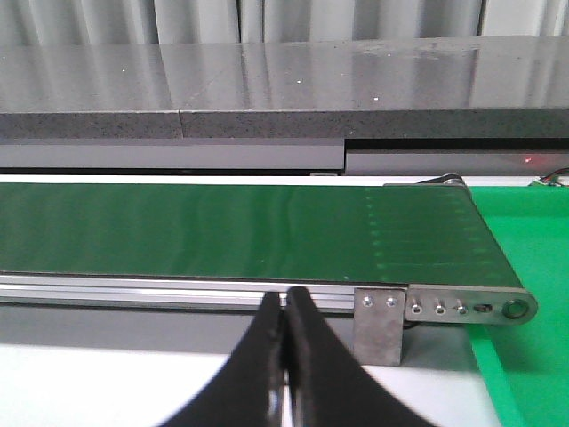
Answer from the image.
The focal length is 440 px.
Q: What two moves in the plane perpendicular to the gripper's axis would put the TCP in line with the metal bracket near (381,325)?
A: 0.065 m to the right, then 0.116 m down
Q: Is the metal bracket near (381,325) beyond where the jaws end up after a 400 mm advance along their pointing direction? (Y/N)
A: N
